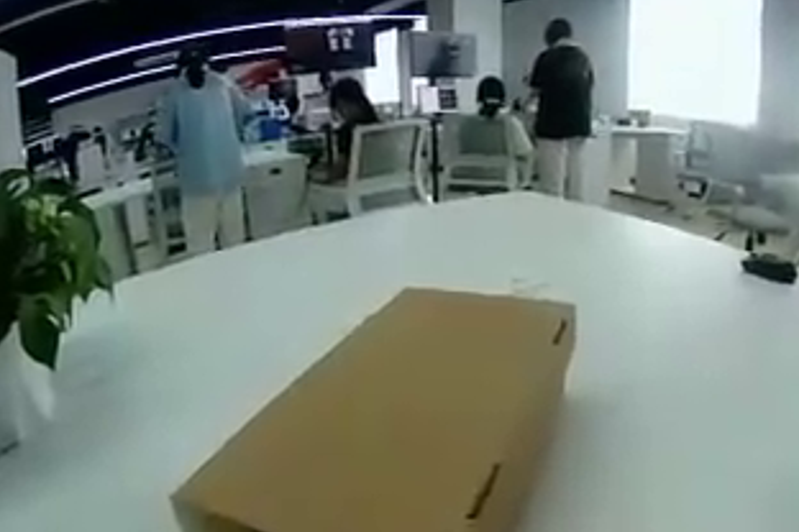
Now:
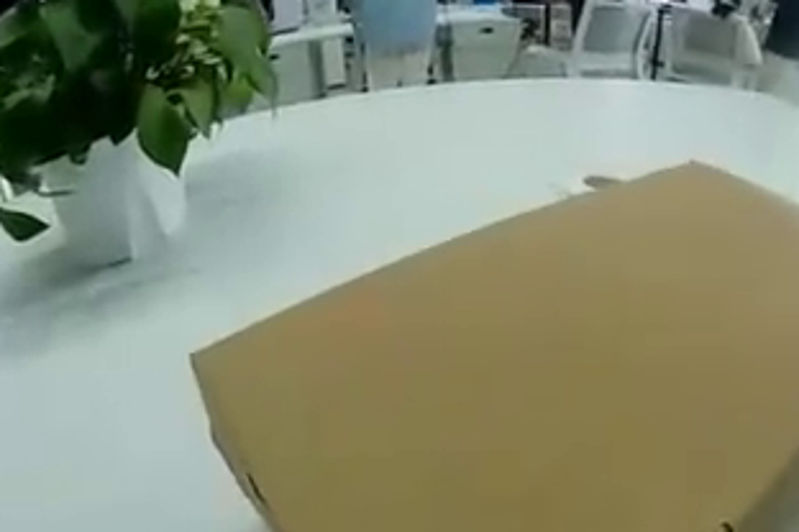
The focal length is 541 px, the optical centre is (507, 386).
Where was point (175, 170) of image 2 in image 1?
[50, 363]
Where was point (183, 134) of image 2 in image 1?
[53, 333]
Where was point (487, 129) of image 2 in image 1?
[284, 284]
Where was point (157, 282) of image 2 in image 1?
[50, 459]
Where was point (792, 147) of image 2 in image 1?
[545, 238]
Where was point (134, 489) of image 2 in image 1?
out of view
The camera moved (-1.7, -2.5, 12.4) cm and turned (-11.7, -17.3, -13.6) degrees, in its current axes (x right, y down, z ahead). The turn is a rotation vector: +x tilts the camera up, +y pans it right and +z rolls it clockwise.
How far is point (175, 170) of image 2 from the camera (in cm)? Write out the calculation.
Match in image 1: (50, 363)
Lens distortion: too large to triangulate
Depth ≈ 33.7 cm
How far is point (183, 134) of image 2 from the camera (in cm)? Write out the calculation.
Match in image 1: (53, 333)
Lens distortion: too large to triangulate
Depth ≈ 32.5 cm
